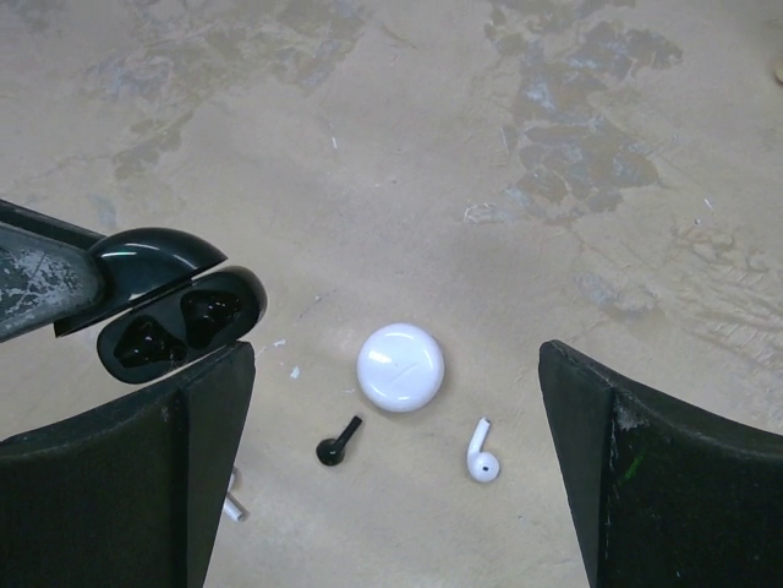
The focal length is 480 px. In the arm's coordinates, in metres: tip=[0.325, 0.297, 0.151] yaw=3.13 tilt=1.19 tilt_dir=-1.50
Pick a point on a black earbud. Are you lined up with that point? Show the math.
Black earbud: at (330, 452)
Going straight down, the gripper lands at: (442, 391)
Gap right in the image ≈ -0.065 m
Gap up in the image ≈ -0.033 m
Image right, in the arm's axes = (cos(yaw), sin(yaw)) = (cos(3.13), sin(3.13)) = (-1.000, 0.012)
Image up, in the arm's axes = (-sin(yaw), cos(yaw)) = (-0.012, -1.000)
Move = gap right * image right + gap up * image up = -0.065 * (-1.000, 0.012) + (-0.033) * (-0.012, -1.000) = (0.065, 0.032) m
Target = tip + move = (0.325, 0.297) + (0.065, 0.032) = (0.390, 0.329) m
Distance to move = sqrt(0.065^2 + 0.032^2) = 0.072 m
Lined up (within 0.02 m)? 0.072 >= 0.02, so no
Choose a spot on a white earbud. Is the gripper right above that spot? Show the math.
White earbud: at (482, 464)
Going straight down, the gripper lands at: (442, 391)
Gap right in the image ≈ 0.019 m
Gap up in the image ≈ -0.039 m
Image right, in the arm's axes = (cos(yaw), sin(yaw)) = (cos(3.13), sin(3.13)) = (-1.000, 0.012)
Image up, in the arm's axes = (-sin(yaw), cos(yaw)) = (-0.012, -1.000)
Move = gap right * image right + gap up * image up = 0.019 * (-1.000, 0.012) + (-0.039) * (-0.012, -1.000) = (-0.019, 0.039) m
Target = tip + move = (0.325, 0.297) + (-0.019, 0.039) = (0.306, 0.336) m
Distance to move = sqrt((-0.019)^2 + 0.039^2) = 0.043 m
Lined up (within 0.02 m)? 0.043 >= 0.02, so no
